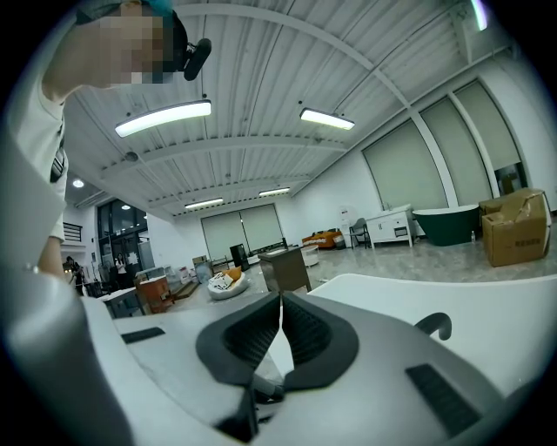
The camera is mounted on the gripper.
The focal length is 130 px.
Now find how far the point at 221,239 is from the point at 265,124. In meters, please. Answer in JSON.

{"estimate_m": 4.37}

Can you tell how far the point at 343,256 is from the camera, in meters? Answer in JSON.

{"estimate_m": 3.15}

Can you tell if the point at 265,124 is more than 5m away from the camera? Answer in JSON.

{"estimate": false}

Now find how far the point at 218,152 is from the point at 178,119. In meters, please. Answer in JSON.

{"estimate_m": 1.04}

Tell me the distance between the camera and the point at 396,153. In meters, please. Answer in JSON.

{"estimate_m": 2.27}

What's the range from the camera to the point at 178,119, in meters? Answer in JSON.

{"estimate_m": 1.28}

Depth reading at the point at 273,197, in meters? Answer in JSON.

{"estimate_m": 5.71}

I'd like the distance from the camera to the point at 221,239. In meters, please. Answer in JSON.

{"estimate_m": 5.00}

